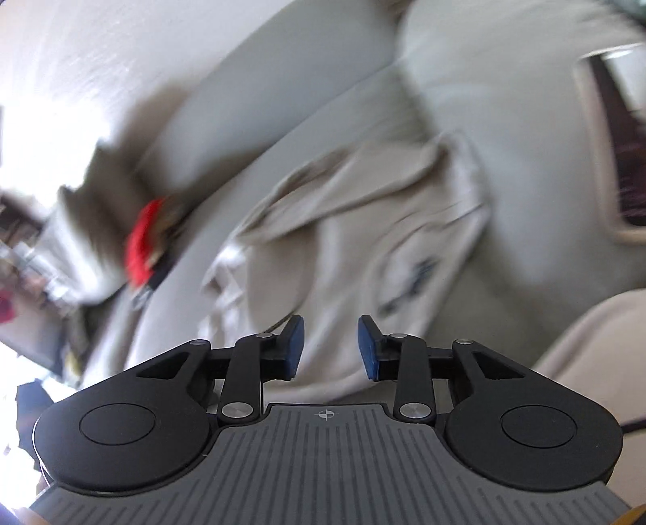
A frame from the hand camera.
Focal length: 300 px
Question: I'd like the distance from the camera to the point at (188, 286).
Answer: approximately 21.0 in

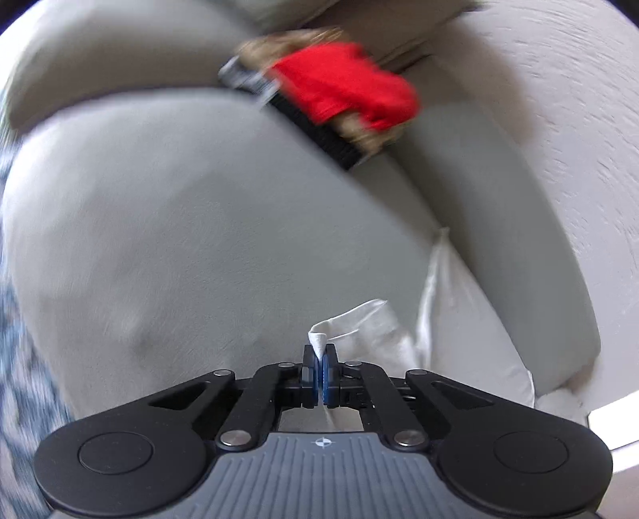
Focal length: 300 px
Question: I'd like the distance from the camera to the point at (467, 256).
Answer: approximately 23.1 in

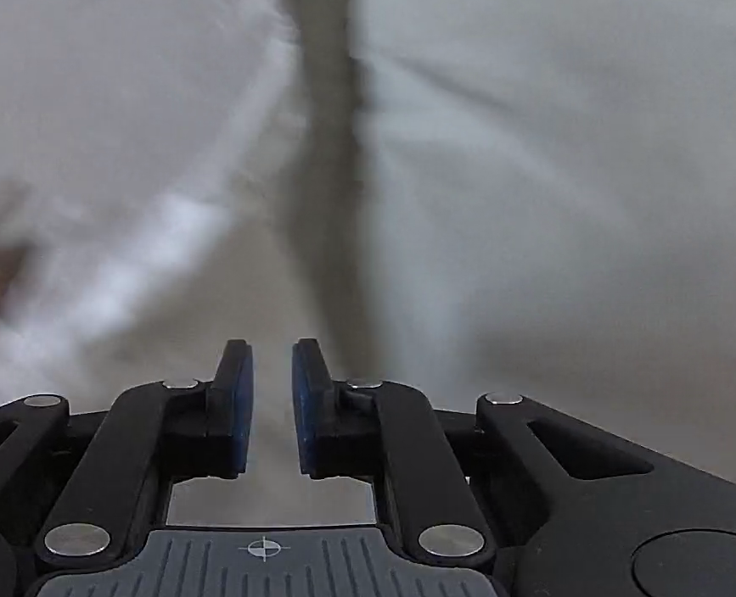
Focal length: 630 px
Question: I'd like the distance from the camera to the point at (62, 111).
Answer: approximately 10.0 in

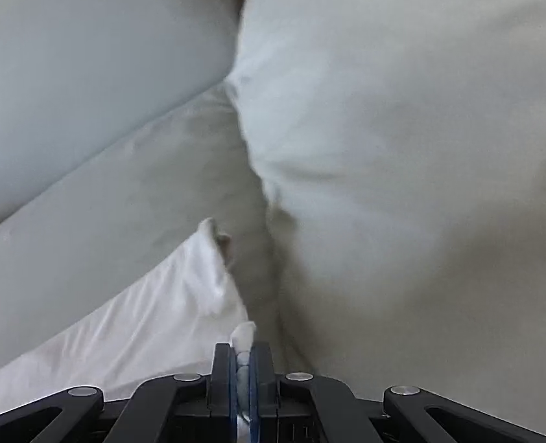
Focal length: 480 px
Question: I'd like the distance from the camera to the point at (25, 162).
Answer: approximately 20.6 in

